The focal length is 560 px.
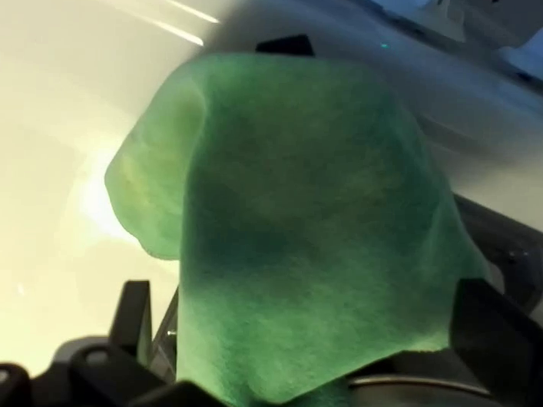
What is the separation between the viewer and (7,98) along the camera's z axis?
0.776 ft

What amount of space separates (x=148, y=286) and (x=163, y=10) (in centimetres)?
12.6

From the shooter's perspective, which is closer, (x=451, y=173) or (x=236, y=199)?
(x=236, y=199)

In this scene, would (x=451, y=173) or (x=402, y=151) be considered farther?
(x=451, y=173)

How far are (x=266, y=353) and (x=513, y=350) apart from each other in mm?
63

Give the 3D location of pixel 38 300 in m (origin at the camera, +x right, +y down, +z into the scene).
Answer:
(-0.115, 0.048, 0.266)

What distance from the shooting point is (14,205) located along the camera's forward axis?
0.826 feet

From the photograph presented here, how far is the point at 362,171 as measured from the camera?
0.528ft

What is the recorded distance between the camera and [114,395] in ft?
0.320

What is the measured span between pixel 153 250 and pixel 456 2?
191 millimetres

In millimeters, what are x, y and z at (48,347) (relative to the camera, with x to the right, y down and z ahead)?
(-114, 74, 274)

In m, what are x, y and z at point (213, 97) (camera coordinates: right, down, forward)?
(-0.016, -0.029, 0.158)

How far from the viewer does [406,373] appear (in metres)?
0.188

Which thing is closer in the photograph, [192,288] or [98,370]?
[98,370]

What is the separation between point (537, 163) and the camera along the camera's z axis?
0.812ft

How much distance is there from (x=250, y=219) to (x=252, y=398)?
53mm

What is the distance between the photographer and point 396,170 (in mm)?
162

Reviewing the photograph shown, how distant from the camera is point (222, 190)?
0.525 feet

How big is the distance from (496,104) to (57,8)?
182mm

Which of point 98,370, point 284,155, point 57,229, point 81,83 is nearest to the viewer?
point 98,370

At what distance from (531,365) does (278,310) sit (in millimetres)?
63

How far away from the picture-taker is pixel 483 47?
1.015ft

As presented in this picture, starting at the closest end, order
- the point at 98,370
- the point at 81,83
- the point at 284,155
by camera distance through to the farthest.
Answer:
the point at 98,370 → the point at 284,155 → the point at 81,83
